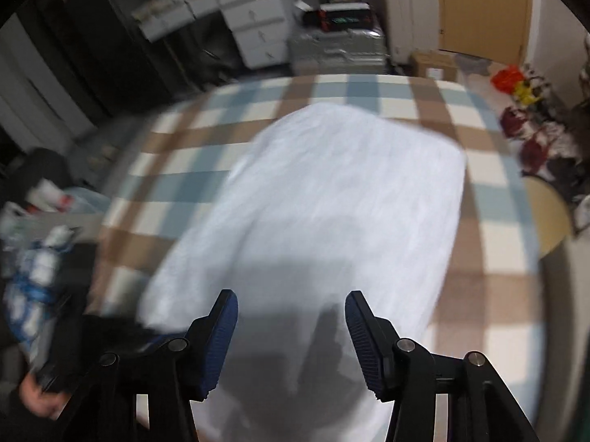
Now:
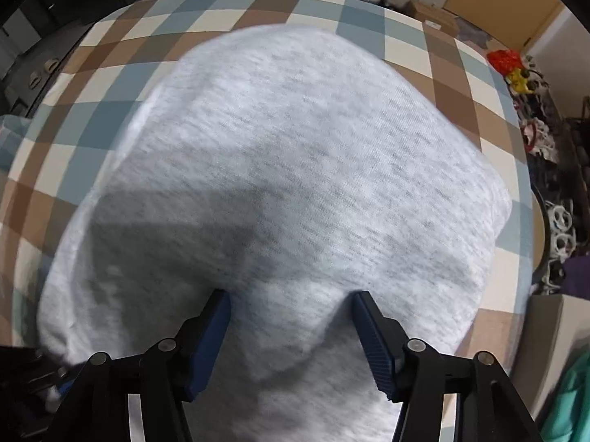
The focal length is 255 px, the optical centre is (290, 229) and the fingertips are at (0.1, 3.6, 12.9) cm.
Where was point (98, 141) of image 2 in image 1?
[187, 197]
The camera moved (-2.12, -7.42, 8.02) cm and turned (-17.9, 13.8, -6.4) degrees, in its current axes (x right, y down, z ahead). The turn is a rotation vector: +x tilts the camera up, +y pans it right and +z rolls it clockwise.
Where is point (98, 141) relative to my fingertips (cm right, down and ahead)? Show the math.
Same point in image 1: (187, 197)
Lens distortion: too large to triangulate
Depth by eye ≈ 18.2 cm
Right of the camera ≈ -18.6 cm
Down from the camera ≈ -8.6 cm
From the fingertips = (right, down, depth) - fingertips = (-18.6, -8.6, 18.2) - (0.1, 3.6, 12.9) = (-18.7, -12.2, 5.3) cm
Would closing now pinch that exact spot? no
